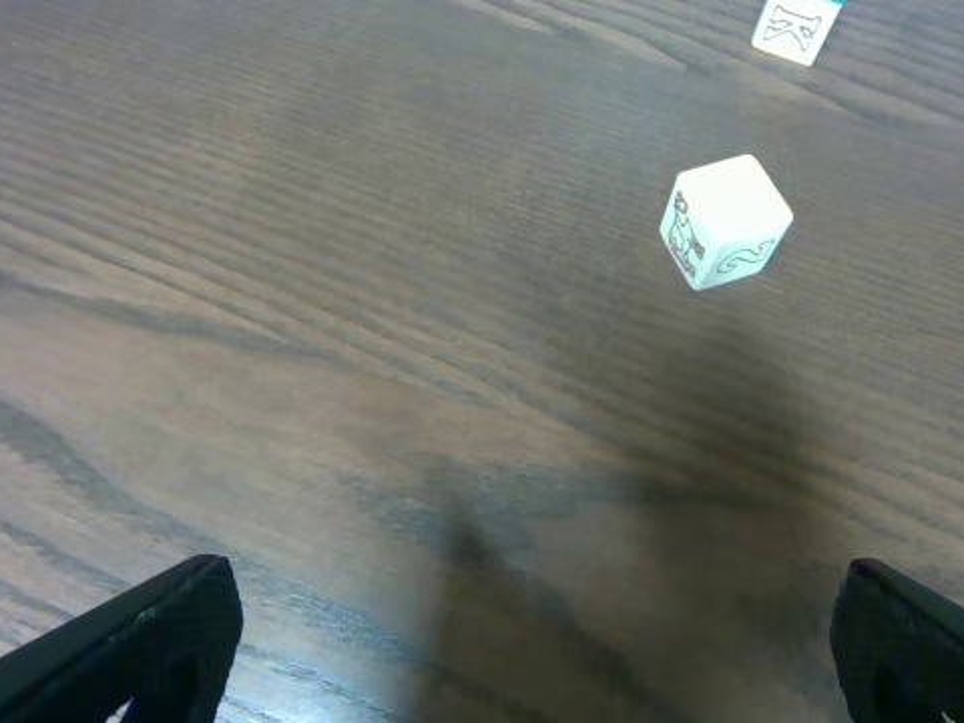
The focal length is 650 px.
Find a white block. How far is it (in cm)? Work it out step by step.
Pixel: (730, 217)
Edge pixels: (669, 247), (777, 193)
Apparent size = sqrt((777 - 669)^2 + (247 - 193)^2) = 121 px
Actual size: about 3.9 cm
Distance = focal length * actual size / apparent size = 650 * 3.9 / 121 = 21.0 cm
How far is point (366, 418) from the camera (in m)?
0.203
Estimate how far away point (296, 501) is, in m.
0.191
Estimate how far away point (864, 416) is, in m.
0.213
